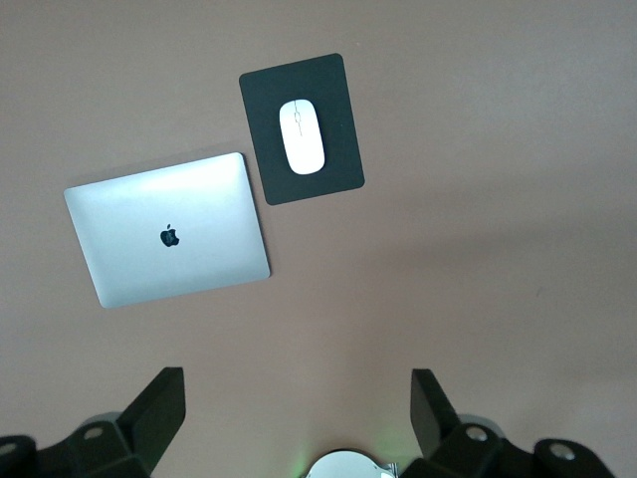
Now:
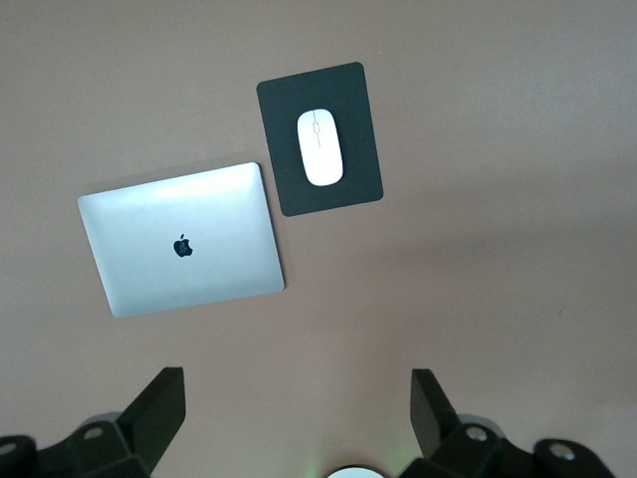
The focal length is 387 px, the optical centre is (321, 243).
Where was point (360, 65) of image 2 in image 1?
[339, 56]
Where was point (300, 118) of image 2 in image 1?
[281, 108]
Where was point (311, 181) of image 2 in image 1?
[293, 170]
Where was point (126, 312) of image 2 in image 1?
[115, 302]
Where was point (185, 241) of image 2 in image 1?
[172, 231]
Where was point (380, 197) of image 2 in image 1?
[361, 185]
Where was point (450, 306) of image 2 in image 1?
[431, 290]
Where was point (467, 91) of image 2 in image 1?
[443, 80]
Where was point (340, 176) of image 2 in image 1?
[322, 165]
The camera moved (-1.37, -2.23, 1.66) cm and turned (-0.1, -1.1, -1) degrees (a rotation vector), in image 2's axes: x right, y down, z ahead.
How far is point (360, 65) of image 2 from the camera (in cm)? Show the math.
In image 1: (339, 56)
Lens distortion: small
With the camera's turn undone = (339, 56) rotated by (0.1, 1.1, 1) degrees = (350, 55)
Parallax in x = 350 - 360 = -10 px
Pixels from centre = 350 - 321 = 29 px
Depth = (focal length * move right - pixels from centre * move ahead) / parallax = (387 * (-1.37) - 29 * 1.66) / (-10) = (-530.19 - 48.14) / (-10) = -578.33 / (-10) = 57.8 cm
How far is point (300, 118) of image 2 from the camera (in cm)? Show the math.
In image 1: (281, 108)
Lens distortion: small
With the camera's turn undone = (281, 108) rotated by (0.1, 1.1, 1) degrees = (291, 107)
Parallax in y = 107 - 118 = -11 px
Pixels from centre = 107 - 243 = -136 px
Depth = (focal length * move down - pixels from centre * move ahead) / parallax = (387 * (-2.23) - (-136) * 1.66) / (-11) = (-863.01 - (-225.76)) / (-11) = -637.25 / (-11) = 57.9 cm
